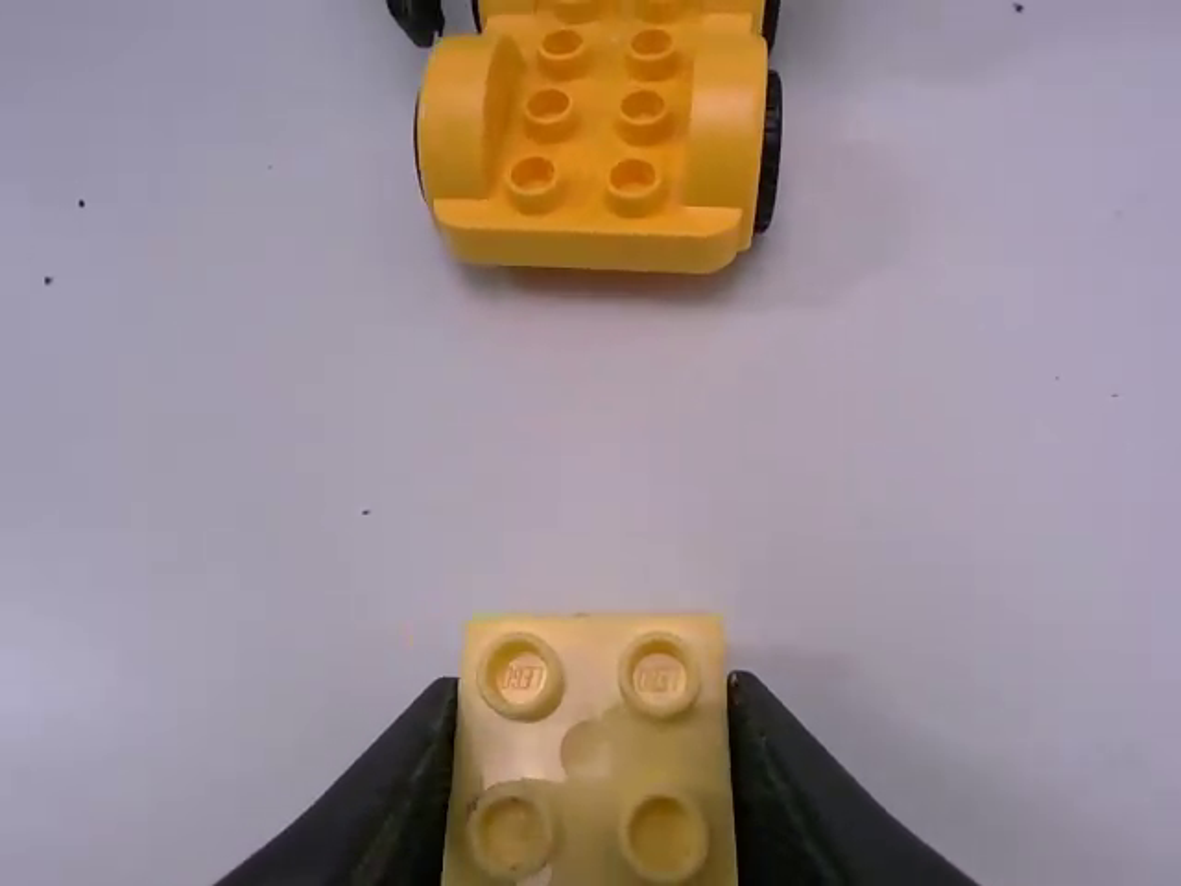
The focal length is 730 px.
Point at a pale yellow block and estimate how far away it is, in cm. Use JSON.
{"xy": [593, 746], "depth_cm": 8.2}
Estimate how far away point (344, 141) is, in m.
0.16
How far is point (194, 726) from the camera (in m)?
0.11
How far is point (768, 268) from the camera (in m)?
0.13
